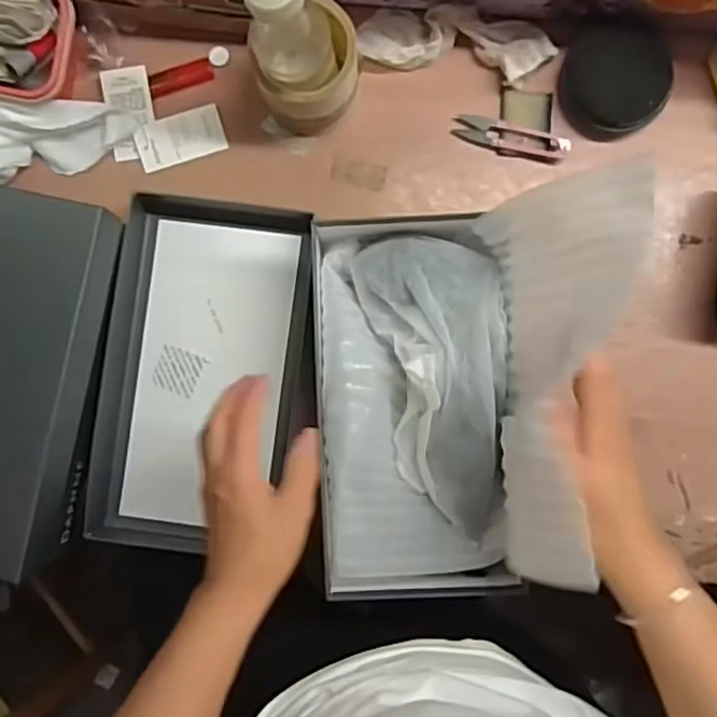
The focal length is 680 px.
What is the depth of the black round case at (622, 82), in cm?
60.5
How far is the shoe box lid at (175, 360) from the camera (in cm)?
60.7
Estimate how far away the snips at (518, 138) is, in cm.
61.8
